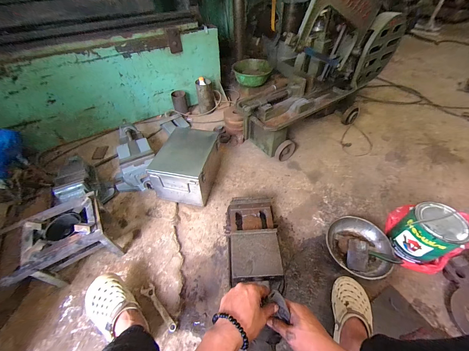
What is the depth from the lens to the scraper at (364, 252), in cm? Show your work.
Edges: (347, 244), (401, 262)
Actual size across the view ≈ 22.1 cm
Apparent size = √((401 - 347)² + (262 - 244)²) = 57 px
Focal length ≈ 210 px
Depth = focal length × actual size / apparent size = 210 × 22.1 / 57 = 81.4 cm
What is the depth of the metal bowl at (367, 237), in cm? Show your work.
Edges: (326, 247), (391, 247)
Actual size across the view ≈ 26.6 cm
Apparent size = 391 - 326 = 65 px
Depth = focal length × actual size / apparent size = 210 × 26.6 / 65 = 85.9 cm
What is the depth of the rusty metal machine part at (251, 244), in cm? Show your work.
Edges: (262, 197), (270, 287)
Actual size across the view ≈ 37.6 cm
Apparent size = √((270 - 262)² + (287 - 197)²) = 90 px
Depth = focal length × actual size / apparent size = 210 × 37.6 / 90 = 87.7 cm
